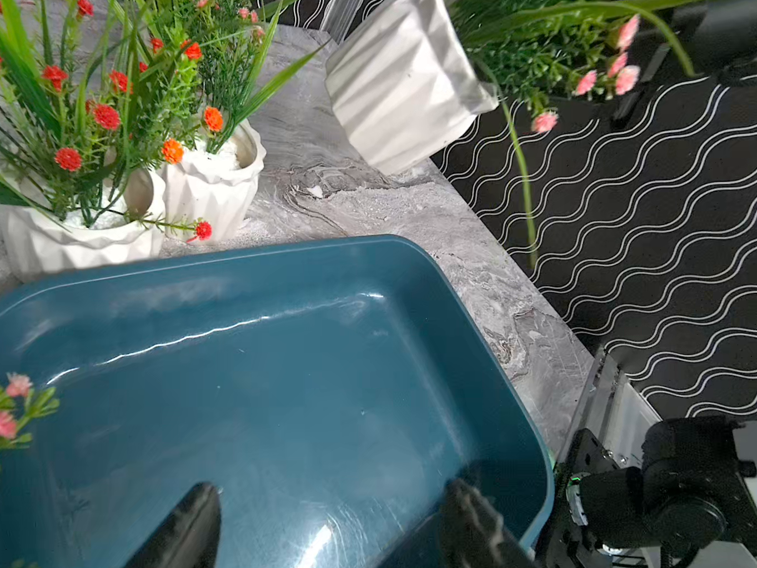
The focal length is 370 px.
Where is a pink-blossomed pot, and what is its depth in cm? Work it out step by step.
Position in the image: (408, 94)
Edges: (335, 115), (461, 47)
Size in pixels = √((461 - 335)² + (115 - 47)²) = 143 px
True size ≈ 8.8 cm
Depth = focal length × true size / size in pixels = 370 × 8.8 / 143 = 22.8 cm
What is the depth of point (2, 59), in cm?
14.3
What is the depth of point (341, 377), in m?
0.34
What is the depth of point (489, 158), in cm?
63.2
